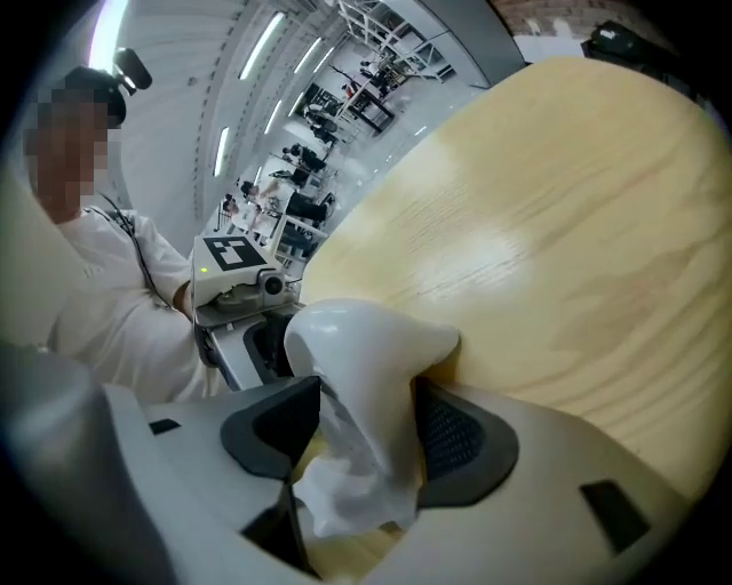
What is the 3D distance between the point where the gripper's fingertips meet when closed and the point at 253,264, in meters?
0.155

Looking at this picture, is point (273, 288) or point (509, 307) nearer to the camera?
point (509, 307)

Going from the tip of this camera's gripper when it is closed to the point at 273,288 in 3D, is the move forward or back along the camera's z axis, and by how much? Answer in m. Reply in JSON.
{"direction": "forward", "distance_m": 0.064}

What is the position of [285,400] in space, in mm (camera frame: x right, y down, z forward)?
(-35, 46, 64)

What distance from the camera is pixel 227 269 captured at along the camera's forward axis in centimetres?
14.2

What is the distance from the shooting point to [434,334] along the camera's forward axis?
90 millimetres

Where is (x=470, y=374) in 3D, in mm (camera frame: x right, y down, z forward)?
(63, 49, 90)

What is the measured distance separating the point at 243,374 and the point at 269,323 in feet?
0.186

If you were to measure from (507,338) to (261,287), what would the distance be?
0.205 metres

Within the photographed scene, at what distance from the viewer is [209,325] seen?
0.116 m

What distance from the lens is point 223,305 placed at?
0.432ft

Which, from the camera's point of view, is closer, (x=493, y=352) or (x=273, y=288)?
(x=493, y=352)

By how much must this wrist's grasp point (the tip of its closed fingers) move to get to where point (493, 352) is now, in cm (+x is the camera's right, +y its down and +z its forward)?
(8.0, -1.9, -2.3)

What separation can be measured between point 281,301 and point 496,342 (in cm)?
19.2

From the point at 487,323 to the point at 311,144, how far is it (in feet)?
18.659

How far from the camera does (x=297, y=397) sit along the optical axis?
0.071m

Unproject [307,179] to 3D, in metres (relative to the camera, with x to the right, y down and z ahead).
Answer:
(-1.488, -2.873, 3.795)

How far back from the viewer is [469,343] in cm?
9.6

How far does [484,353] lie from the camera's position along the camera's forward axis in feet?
0.286

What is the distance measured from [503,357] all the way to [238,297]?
20.9 cm

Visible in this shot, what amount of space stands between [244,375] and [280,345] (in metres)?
0.052

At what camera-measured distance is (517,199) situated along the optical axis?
8.5 centimetres

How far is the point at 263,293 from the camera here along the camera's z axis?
0.161m

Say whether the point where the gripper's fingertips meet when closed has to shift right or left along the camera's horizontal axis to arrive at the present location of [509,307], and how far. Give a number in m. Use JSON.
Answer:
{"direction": "right", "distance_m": 0.088}
